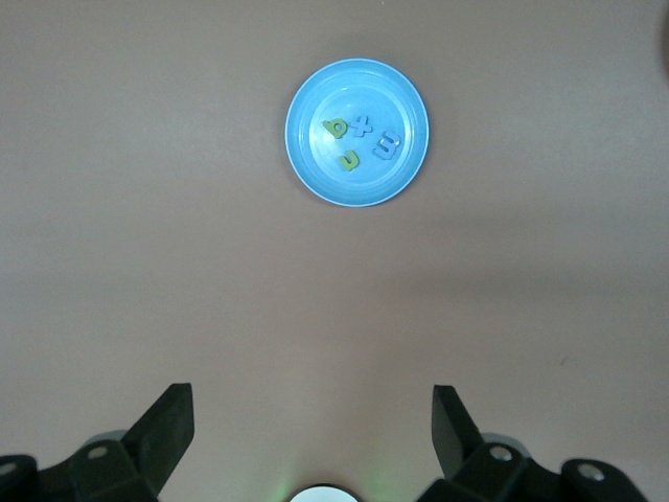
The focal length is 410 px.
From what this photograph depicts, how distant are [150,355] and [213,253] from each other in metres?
0.21

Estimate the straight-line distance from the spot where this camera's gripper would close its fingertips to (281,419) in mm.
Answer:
566

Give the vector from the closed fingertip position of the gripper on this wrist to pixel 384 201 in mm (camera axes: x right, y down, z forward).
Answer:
(79, -142, 436)

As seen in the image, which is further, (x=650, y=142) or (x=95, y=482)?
(x=650, y=142)

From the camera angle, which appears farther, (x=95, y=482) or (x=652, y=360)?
(x=652, y=360)

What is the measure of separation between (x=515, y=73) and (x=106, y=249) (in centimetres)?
66.2

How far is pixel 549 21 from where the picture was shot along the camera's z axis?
1.777 ft

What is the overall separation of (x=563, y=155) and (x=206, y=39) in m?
0.53

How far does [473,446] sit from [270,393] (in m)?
0.60

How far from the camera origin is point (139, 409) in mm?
690

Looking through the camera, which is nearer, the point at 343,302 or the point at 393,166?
the point at 393,166

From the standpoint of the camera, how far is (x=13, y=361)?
2.235 feet

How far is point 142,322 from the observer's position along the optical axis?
0.66 metres

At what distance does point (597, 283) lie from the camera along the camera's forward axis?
0.61 metres

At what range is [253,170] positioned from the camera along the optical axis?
0.60m

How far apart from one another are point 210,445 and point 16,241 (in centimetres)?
46.0

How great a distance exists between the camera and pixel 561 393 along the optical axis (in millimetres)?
649

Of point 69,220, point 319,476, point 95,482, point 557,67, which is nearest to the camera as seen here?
point 95,482

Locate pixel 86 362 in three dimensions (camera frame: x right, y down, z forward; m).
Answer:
(-0.423, 0.180, 0.676)

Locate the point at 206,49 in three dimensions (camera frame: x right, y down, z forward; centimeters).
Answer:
(-18.5, -29.0, 56.8)

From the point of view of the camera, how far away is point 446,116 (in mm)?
573

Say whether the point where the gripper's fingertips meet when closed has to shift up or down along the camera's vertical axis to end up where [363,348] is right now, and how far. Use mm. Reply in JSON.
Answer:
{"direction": "down", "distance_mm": 87}

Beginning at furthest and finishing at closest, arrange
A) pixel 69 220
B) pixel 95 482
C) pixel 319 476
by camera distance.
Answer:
pixel 319 476
pixel 69 220
pixel 95 482

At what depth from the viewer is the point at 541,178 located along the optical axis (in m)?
0.58

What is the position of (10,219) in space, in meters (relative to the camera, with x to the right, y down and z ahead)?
(-0.513, -0.057, 0.631)

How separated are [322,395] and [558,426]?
392mm

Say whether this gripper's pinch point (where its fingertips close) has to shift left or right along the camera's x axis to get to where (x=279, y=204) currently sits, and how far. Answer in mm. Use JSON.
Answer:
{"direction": "left", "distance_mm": 77}
